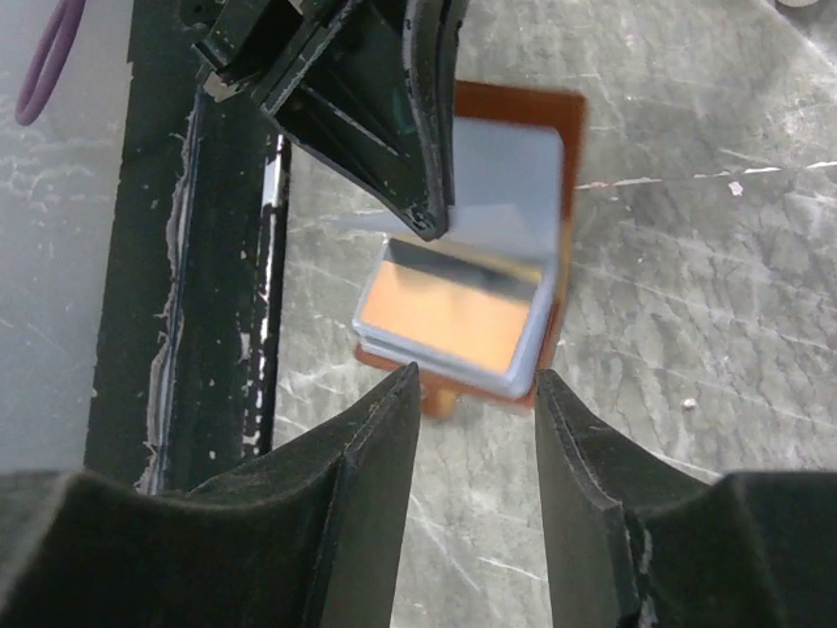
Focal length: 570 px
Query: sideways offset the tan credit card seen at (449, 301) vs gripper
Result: Best guess: 0.7 inches left.
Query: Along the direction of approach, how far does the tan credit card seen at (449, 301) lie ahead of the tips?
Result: Close to 4.2 inches.
